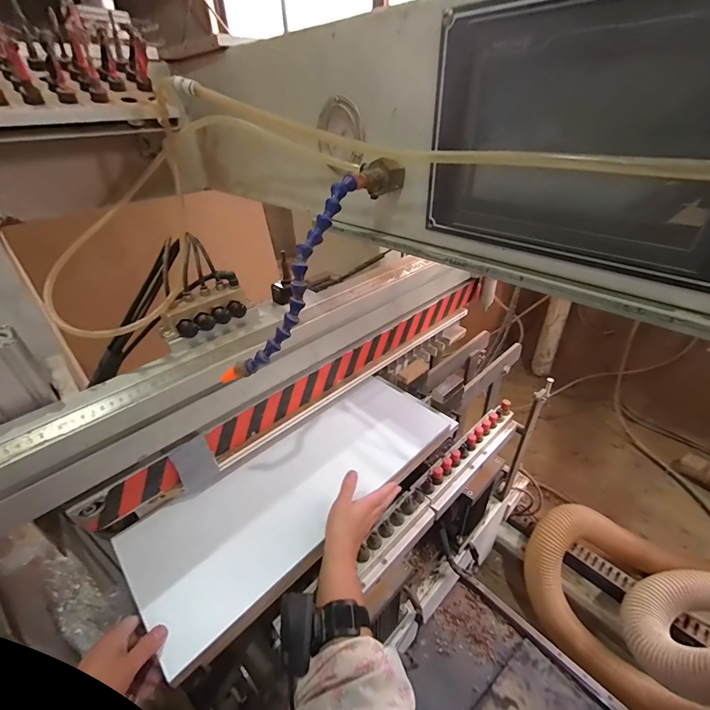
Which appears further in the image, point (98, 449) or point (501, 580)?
point (501, 580)

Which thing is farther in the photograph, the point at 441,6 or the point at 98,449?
the point at 98,449

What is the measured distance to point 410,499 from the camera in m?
0.713

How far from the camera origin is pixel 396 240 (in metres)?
0.409

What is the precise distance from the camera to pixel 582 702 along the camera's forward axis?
2.805 feet

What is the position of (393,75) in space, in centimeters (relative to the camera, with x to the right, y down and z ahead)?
(3.7, -26.6, 34.2)

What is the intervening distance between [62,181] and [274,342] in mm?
503

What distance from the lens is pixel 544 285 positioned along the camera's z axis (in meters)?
0.309

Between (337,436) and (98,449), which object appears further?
(337,436)

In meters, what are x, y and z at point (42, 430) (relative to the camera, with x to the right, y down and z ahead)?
(-0.340, 0.082, 0.390)

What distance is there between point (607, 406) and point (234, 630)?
7.107 feet

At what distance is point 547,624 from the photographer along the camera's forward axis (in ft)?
3.747

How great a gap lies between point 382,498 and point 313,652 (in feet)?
0.702

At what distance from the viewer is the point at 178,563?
481mm

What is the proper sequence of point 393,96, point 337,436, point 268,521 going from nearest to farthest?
point 393,96, point 268,521, point 337,436

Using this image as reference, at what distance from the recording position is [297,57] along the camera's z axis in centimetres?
41.8

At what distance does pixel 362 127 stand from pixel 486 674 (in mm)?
1219

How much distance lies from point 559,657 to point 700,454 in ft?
4.339

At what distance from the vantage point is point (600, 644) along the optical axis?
4.007 ft

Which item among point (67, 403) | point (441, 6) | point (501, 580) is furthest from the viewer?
point (501, 580)

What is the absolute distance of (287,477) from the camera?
58.5cm

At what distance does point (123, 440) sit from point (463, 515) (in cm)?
76.7

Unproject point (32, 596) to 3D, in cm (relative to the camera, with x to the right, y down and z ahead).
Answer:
(-88.8, 66.6, 98.9)
